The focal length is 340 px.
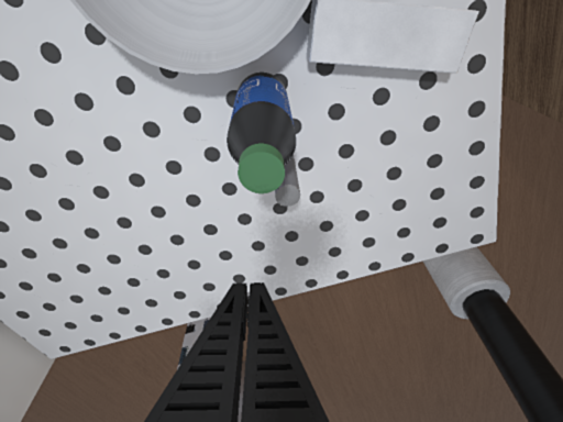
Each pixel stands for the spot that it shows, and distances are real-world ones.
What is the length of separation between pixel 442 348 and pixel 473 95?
2.288m

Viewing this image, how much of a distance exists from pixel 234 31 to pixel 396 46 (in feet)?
0.471

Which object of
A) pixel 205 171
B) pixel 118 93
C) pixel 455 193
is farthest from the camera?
pixel 455 193

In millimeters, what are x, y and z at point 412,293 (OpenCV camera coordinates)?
(740, 468, 1892)

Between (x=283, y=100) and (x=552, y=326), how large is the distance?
265.3 centimetres

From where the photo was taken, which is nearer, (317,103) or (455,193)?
(317,103)

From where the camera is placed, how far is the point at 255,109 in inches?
9.43

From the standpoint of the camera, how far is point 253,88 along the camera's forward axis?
0.286 metres

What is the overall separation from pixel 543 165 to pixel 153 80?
1.693m

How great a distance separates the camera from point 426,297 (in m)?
1.912

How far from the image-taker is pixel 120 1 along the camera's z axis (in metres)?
0.271

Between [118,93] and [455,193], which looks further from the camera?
[455,193]

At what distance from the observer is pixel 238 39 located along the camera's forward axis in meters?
0.287

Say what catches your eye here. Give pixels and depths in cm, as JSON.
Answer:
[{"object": "cylinder", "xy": [289, 186], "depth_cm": 31.7}, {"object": "bottle", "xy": [261, 132], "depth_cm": 22.6}, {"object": "block", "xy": [388, 34], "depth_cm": 29.4}]

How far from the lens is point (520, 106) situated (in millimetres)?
1302

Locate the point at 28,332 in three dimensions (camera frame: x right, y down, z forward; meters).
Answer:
(-0.410, 0.197, 0.543)

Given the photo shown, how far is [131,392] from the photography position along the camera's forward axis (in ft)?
7.702

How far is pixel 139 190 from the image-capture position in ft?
1.327
